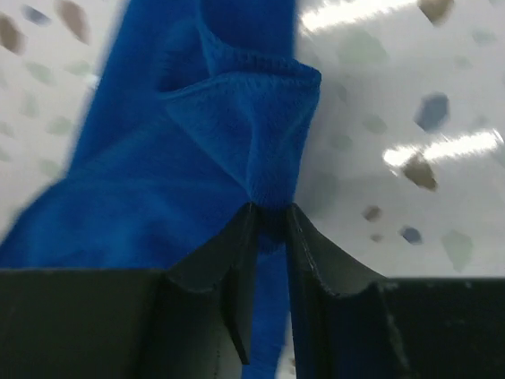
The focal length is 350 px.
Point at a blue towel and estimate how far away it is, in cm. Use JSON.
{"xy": [193, 132], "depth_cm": 15.8}
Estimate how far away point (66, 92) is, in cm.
18.1
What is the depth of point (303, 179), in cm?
16.7
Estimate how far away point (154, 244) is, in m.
0.180
